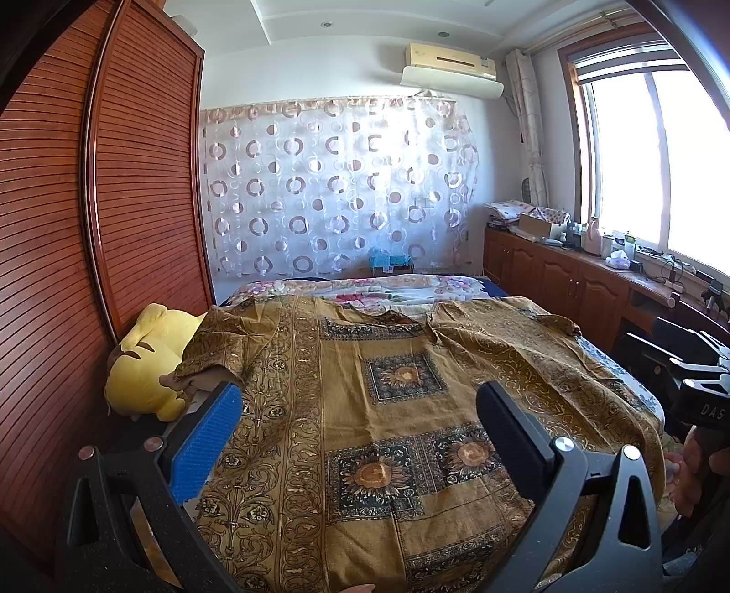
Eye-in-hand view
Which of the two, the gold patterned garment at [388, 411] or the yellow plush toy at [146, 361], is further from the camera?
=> the yellow plush toy
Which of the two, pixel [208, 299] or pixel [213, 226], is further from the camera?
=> pixel [213, 226]
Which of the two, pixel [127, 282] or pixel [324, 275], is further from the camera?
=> pixel [324, 275]
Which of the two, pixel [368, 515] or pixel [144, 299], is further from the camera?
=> pixel [144, 299]
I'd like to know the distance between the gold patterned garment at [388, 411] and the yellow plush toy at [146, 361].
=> 589 millimetres
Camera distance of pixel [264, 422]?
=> 286 millimetres
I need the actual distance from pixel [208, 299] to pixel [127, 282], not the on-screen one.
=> 634 millimetres
